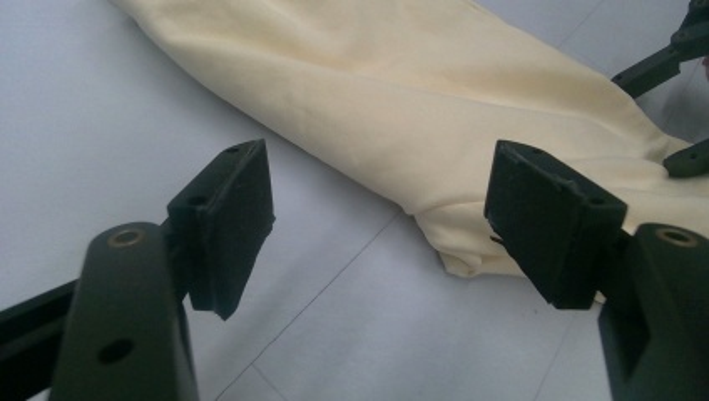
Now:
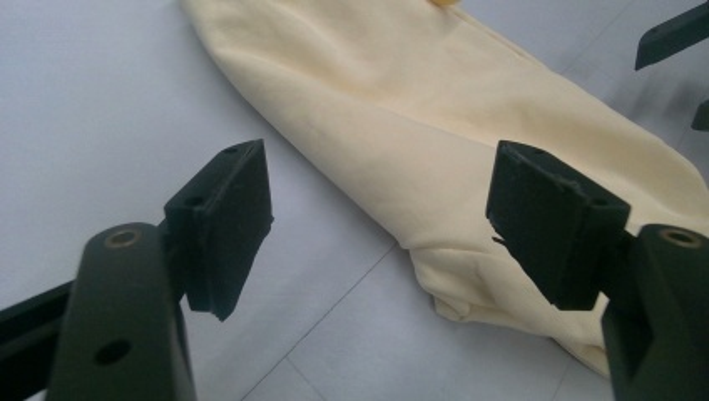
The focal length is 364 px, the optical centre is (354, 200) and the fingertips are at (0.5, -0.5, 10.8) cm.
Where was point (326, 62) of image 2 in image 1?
[290, 37]
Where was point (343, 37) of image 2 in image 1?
[300, 9]
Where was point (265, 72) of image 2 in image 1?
[232, 55]
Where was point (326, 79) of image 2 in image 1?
[295, 54]
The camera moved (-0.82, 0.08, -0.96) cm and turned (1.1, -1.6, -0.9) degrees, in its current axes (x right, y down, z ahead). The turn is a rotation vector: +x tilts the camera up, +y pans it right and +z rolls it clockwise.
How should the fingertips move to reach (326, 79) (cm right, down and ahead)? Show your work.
Match in image 1: (295, 54)
Lens distortion: small
Without the rotation = (295, 54) rotated by (-1.1, 1.6, 0.9) degrees = (308, 62)
Disparity in x = 308 - 326 = -18 px
Pixels from centre = 308 - 354 = -46 px
Depth = (focal length * move right - pixels from centre * move ahead) / disparity = (364 * (-0.82) - (-46) * (-0.96)) / (-18) = (-298.48 - 44.16) / (-18) = -342.64 / (-18) = 19.0 cm
Right of the camera = (x - centre x) * depth / focal length = (326 - 354) * 19.0 / 364 = -1.5 cm
Down from the camera = (y - centre y) * depth / focal length = (79 - 200) * 19.0 / 364 = -6.3 cm
Offset = (right, down, depth) - fingertips = (-1.5, -6.3, 19.0) - (0.5, -0.5, 10.8) = (-2.0, -5.8, 8.2) cm
Between the fingers? no
